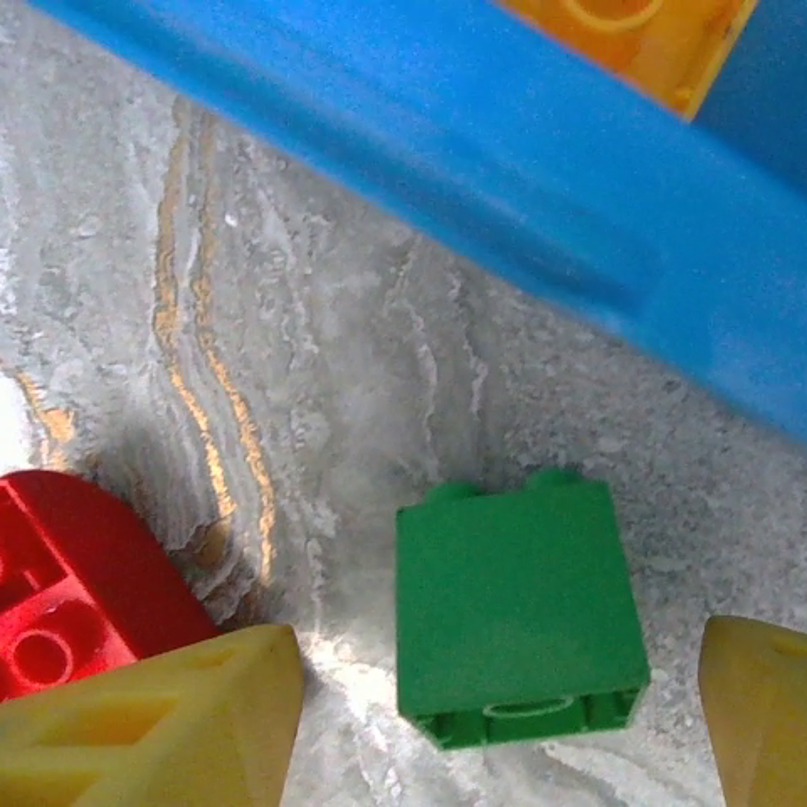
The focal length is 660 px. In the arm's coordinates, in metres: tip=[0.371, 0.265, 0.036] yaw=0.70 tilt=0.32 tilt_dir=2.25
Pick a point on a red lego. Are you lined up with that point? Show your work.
Red lego: at (68, 589)
Spot straight below the gripper: (502, 652)
Offset right in the image ≈ -0.061 m
Offset up in the image ≈ 0.010 m
Image right, in the arm's axes = (cos(yaw), sin(yaw)) = (cos(0.70), sin(0.70)) = (0.765, 0.644)
Image up, in the arm's axes = (-sin(yaw), cos(yaw)) = (-0.644, 0.765)
Move = offset right · image right + offset up · image up = -0.061 · (0.765, 0.644) + 0.010 · (-0.644, 0.765) = (-0.053, -0.032) m
New position = tip + move = (0.371, 0.265) + (-0.053, -0.032) = (0.318, 0.233) m
Distance to move = √((-0.053)² + (-0.032)²) = 0.062 m
Lined up (within 0.02 m)? 0.062 ≥ 0.02, so no
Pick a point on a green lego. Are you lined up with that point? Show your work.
Green lego: at (516, 614)
Spot straight below the gripper: (502, 652)
Offset right in the image ≈ 0.002 m
Offset up in the image ≈ 0.009 m
Image right, in the arm's axes = (cos(yaw), sin(yaw)) = (cos(0.70), sin(0.70)) = (0.765, 0.644)
Image up, in the arm's axes = (-sin(yaw), cos(yaw)) = (-0.644, 0.765)
Move = offset right · image right + offset up · image up = 0.002 · (0.765, 0.644) + 0.009 · (-0.644, 0.765) = (-0.004, 0.008) m
New position = tip + move = (0.371, 0.265) + (-0.004, 0.008) = (0.367, 0.273) m
Distance to move = √((-0.004)² + 0.008²) = 0.009 m
Lined up (within 0.02 m)? 0.009 < 0.02, so yes
